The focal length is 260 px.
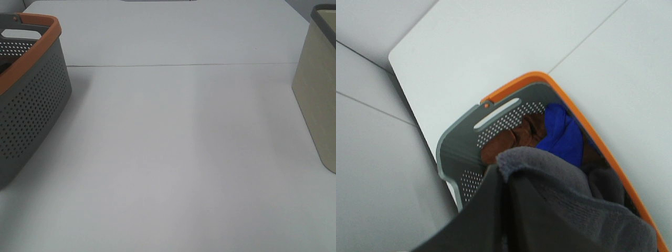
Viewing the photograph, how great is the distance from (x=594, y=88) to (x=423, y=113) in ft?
1.735

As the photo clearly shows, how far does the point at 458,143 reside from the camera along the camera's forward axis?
1.750ft

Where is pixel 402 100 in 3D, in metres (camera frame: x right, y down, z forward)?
(-0.365, -0.049, 0.949)

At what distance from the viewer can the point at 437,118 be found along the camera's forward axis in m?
0.803

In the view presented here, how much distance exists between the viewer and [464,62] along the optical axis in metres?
0.833

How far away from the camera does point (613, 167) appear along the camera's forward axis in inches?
14.10

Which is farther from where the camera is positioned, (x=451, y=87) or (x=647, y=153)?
(x=451, y=87)

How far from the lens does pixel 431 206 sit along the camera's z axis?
614mm

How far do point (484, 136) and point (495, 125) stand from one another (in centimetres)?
3.5

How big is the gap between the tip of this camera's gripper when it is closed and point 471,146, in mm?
449

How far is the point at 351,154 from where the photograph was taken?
53.7 centimetres

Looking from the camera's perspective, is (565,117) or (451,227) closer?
(451,227)

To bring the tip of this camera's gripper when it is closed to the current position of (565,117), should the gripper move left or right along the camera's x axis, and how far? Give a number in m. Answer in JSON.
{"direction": "right", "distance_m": 0.122}

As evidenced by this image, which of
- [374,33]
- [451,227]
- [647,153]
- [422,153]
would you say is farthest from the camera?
[374,33]

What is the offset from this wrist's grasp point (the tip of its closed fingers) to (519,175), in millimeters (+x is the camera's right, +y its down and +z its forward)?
(7, -7, -17)

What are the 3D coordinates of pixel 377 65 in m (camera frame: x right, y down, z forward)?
(-0.504, -0.197, 1.047)

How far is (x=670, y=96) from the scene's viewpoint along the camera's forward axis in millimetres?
518

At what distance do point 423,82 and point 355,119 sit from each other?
299 millimetres

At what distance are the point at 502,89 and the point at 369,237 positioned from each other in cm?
33.8

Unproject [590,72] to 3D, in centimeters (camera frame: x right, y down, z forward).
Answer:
(20.8, -9.9, 61.5)

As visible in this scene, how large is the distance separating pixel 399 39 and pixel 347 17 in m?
0.193

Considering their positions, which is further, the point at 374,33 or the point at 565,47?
the point at 374,33

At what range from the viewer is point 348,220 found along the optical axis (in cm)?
42.6

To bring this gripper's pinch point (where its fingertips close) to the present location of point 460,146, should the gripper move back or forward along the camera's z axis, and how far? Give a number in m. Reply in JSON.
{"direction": "forward", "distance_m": 0.422}

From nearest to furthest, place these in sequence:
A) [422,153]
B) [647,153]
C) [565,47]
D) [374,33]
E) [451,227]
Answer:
[451,227]
[647,153]
[565,47]
[422,153]
[374,33]

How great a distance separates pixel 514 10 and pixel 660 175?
23.56 inches

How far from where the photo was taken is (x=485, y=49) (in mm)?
809
